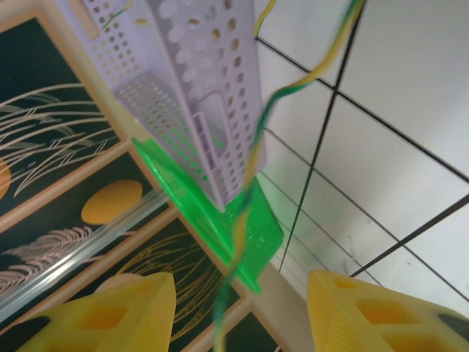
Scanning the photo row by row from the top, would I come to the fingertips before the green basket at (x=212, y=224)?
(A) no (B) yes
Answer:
(A)
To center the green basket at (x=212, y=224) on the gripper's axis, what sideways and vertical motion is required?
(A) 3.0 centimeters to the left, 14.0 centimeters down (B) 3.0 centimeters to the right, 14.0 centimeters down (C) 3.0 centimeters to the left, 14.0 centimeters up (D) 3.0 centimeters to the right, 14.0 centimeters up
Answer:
(A)
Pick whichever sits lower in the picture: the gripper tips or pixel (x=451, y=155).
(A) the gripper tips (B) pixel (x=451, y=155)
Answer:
(A)
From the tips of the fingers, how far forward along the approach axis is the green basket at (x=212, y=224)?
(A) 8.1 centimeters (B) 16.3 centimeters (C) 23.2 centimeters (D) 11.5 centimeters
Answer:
(C)
